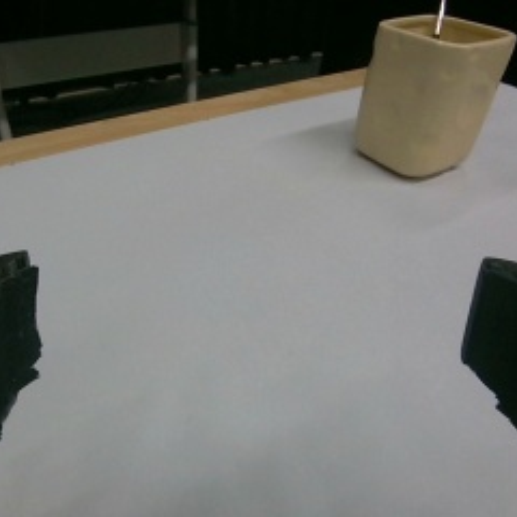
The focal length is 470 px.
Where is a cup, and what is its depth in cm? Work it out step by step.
Pixel: (434, 76)
Edge pixels: (366, 81), (488, 111)
Apparent size = sqrt((488 - 366)^2 + (111 - 81)^2) = 126 px
Real size: about 9.9 cm
Depth = focal length * real size / apparent size = 470 * 9.9 / 126 = 36.9 cm
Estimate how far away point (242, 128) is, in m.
0.474
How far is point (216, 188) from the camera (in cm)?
38.0
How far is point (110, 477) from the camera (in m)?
0.195
